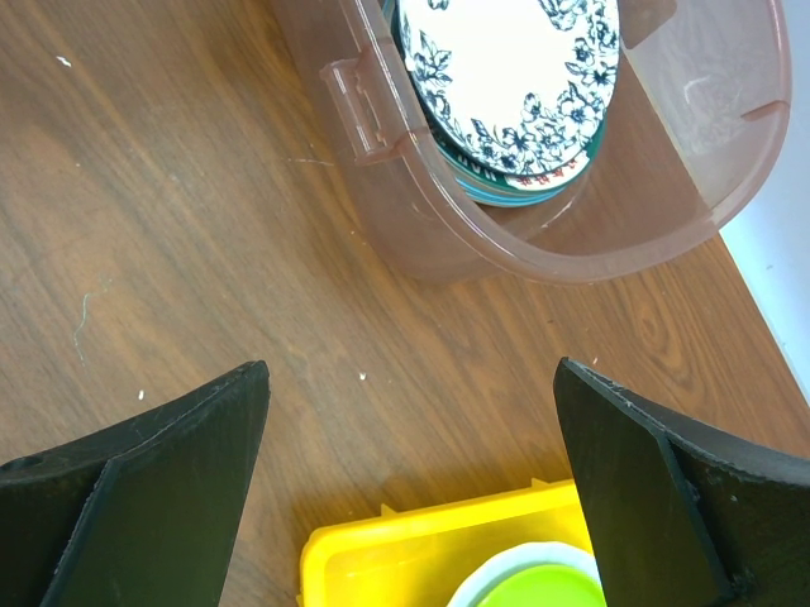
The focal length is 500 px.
Does the gripper undershoot the plastic bin at (699, 113) with its fingertips when it advances 0.55 m in its pointing direction?
Answer: nope
Is the plastic bin at (699, 113) positioned on the right or on the left of the blue-patterned plate at (513, 76), as seen in the image?
Answer: right
